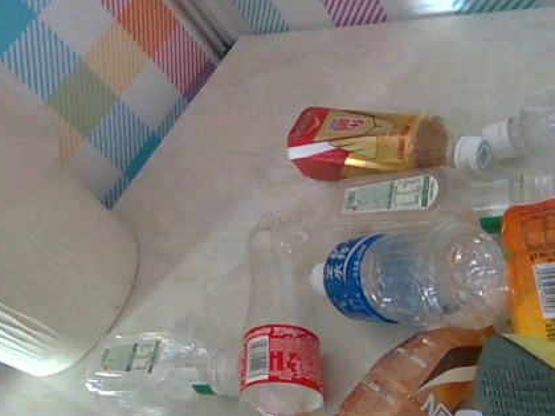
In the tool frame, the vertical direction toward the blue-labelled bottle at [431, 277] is down.
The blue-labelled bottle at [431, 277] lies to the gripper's right.
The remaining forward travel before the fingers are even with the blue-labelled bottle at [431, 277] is 7.1 inches.
